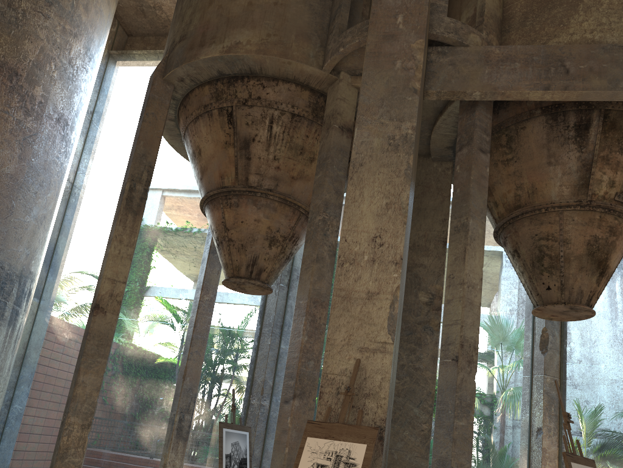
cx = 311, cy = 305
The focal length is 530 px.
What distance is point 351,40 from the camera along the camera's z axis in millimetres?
6867

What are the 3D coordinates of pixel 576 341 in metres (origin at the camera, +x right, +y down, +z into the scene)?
(22.76, 3.01, 45.93)

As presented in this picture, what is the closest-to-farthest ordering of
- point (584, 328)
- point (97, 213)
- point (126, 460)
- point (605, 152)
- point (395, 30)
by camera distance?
point (395, 30), point (605, 152), point (97, 213), point (126, 460), point (584, 328)

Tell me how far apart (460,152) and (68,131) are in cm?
733

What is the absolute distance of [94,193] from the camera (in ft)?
81.1

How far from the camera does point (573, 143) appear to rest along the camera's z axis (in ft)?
22.8

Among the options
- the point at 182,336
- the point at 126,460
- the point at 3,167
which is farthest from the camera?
the point at 182,336

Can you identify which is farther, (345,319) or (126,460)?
(126,460)

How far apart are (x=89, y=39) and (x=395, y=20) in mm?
7165

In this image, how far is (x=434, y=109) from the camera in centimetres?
804

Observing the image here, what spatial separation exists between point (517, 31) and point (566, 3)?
618 mm

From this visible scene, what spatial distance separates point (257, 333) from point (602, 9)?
3241 cm

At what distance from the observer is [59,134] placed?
976 cm

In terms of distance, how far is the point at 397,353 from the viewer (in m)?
5.72

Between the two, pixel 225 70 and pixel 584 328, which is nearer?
pixel 225 70

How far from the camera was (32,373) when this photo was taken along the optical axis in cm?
3315

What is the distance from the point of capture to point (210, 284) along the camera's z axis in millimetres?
10270

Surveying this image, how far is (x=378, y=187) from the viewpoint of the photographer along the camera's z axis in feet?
17.5

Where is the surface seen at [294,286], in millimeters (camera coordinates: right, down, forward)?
(-1226, -1391, 37799)

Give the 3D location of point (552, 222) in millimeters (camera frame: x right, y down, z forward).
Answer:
(3257, -1128, 7219)

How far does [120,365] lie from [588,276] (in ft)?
114

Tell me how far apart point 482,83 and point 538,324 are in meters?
5.24
